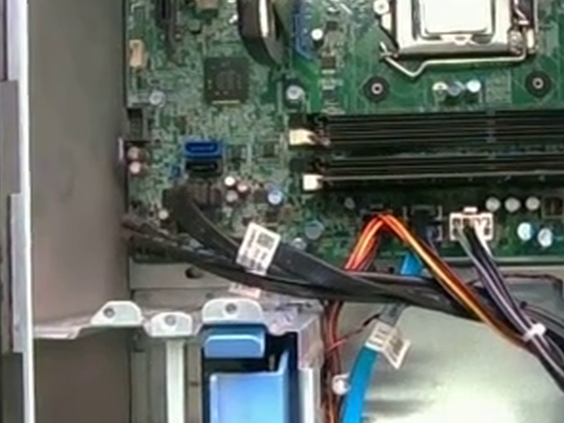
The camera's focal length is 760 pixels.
Depth estimate for the surface at 61,401, please.
About 28.7 cm
Given 70 cm, is the surface at 40,246 nearer the camera than that? True or false?
True
In this picture, how far from the camera is the surface at 416,185?
About 34.4 cm
Say the depth of the surface at 538,189.
About 34.0 cm
If I drew a straight line from the surface at 427,422 to the surface at 61,401, how long would it be?
About 17.4 cm
Need depth of the surface at 84,44 from the camera.
About 32.2 cm
